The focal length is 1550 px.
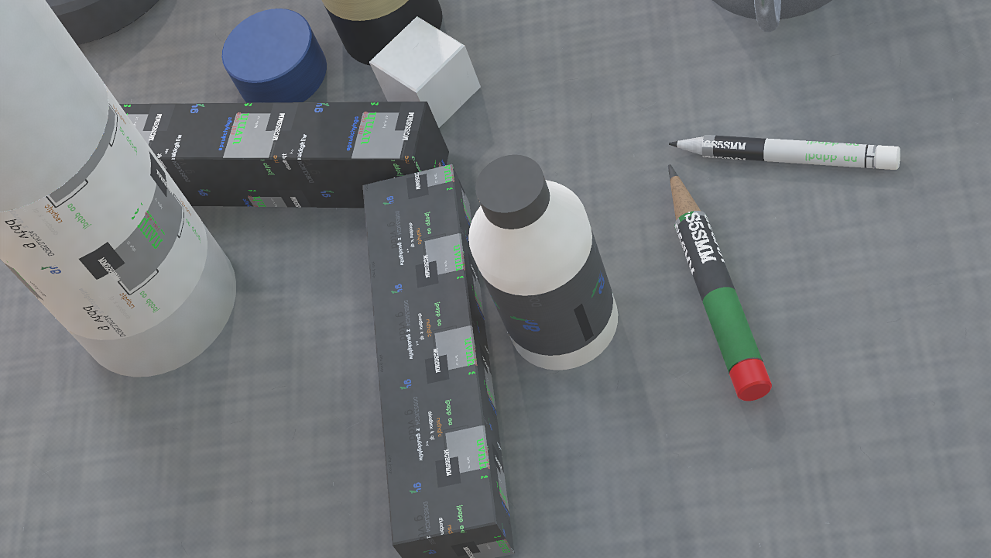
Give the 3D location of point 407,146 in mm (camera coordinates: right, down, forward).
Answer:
(-44, -67, 780)

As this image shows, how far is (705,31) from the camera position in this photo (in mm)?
834

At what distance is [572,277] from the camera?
27.04 inches

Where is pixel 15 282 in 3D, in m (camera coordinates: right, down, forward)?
(-0.265, 0.002, 0.855)

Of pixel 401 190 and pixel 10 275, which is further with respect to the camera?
pixel 10 275

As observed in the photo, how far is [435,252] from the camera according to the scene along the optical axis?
2.474 ft

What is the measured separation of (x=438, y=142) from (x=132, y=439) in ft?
0.72

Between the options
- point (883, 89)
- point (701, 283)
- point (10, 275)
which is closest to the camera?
point (701, 283)

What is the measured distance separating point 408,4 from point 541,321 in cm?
22.7

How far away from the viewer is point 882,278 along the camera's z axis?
73.2 centimetres

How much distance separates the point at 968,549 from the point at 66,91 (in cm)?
42.8

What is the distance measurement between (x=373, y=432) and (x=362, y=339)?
0.05 meters

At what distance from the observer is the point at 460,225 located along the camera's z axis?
2.499ft

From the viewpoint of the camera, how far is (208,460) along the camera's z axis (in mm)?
766

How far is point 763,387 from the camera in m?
0.70

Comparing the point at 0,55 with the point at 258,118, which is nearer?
the point at 0,55

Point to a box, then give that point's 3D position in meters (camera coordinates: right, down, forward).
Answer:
(288,149), at (-0.107, -0.067, 0.798)

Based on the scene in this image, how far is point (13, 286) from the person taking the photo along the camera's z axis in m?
0.85
